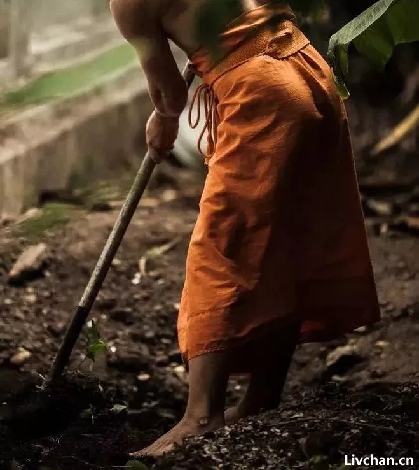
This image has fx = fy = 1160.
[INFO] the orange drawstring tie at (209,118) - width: 0.07 metres.
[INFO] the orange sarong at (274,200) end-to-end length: 0.82 metres.
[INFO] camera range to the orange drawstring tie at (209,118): 2.71 metres.
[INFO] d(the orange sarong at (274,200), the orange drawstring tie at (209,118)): 0.28 metres.
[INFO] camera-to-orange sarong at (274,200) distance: 2.58 metres.
